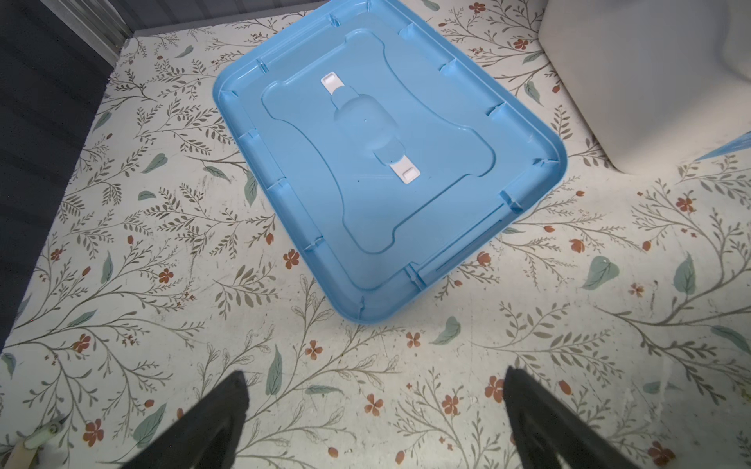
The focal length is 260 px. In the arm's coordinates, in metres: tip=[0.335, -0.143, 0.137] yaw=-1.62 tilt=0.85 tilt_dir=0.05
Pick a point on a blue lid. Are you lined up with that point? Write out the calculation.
Blue lid: at (366, 162)
Spot straight below the gripper: (391, 364)
Offset right in the picture ~ -0.019 m
Offset up in the picture ~ 0.173 m
Picture right, in the arm's axes = (cos(yaw), sin(yaw)) = (cos(-1.62), sin(-1.62)) = (-0.049, -0.999)
Picture up, in the arm's axes = (-sin(yaw), cos(yaw)) = (0.999, -0.049)
Move = offset right * picture right + offset up * picture up = -0.019 * (-0.049, -0.999) + 0.173 * (0.999, -0.049) = (0.174, 0.011) m
New position = tip + move = (0.335, -0.143) + (0.174, 0.011) = (0.509, -0.132) m
Length of the move = sqrt(0.174**2 + 0.011**2) = 0.174 m
Lined up (within 0.02 m)? 0.174 >= 0.02, so no
